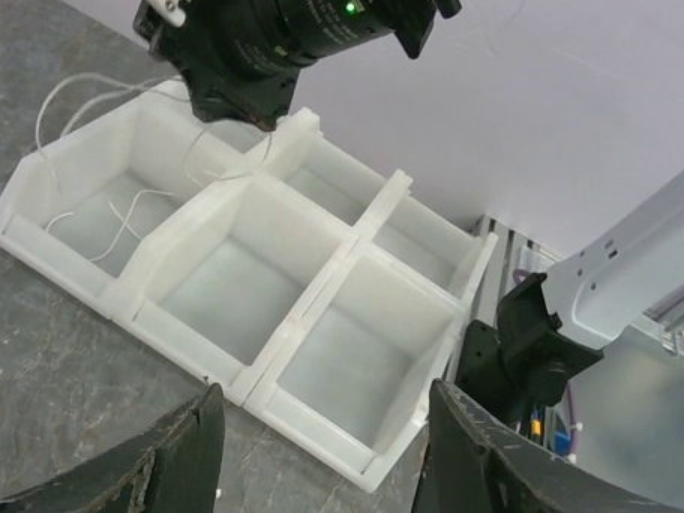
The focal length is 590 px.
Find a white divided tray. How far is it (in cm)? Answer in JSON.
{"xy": [288, 272], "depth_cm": 58.0}
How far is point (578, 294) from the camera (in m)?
0.454
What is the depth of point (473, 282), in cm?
57.0
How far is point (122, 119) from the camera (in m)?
0.515
